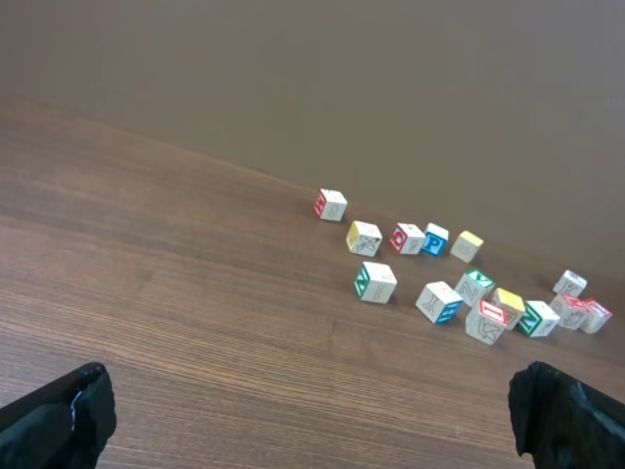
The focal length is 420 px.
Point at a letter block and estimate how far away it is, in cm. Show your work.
Position in the image: (439, 302)
Endpoints: (423, 288), (455, 317)
Size in pixels = sqrt((455 - 423)**2 + (317 - 288)**2) = 43 px
True size ~ 4.6 cm
Depth = focal length * true size / size in pixels = 420 * 4.6 / 43 = 44.9 cm
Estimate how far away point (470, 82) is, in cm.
55.5
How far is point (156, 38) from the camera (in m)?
0.53
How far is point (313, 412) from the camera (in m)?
0.30
